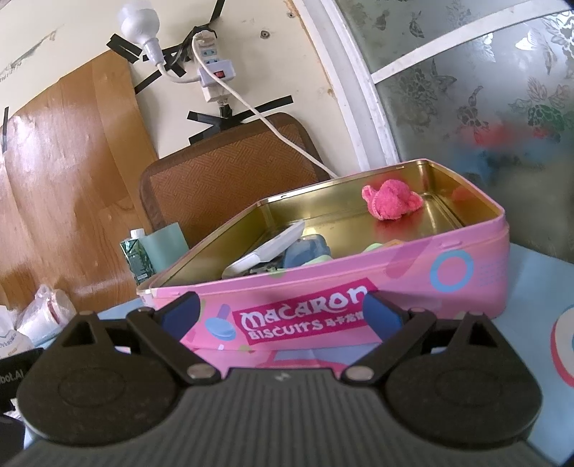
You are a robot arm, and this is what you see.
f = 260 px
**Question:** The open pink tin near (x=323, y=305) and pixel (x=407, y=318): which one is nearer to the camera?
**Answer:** pixel (x=407, y=318)

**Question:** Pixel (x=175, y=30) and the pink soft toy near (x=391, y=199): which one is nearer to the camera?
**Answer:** the pink soft toy near (x=391, y=199)

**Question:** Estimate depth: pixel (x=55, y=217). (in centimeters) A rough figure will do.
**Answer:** 44 cm

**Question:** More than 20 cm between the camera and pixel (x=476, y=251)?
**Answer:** no

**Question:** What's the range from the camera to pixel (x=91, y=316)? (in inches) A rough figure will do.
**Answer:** 3 in

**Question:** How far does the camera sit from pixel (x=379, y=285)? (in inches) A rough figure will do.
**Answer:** 6 in

